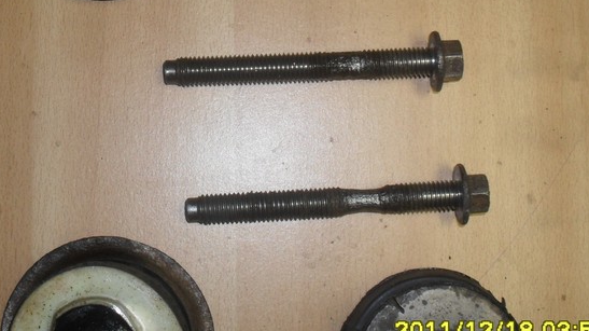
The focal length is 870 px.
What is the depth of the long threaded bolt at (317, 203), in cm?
33.5
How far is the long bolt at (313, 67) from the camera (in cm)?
34.2
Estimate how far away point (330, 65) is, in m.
0.330
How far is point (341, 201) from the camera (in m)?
0.323
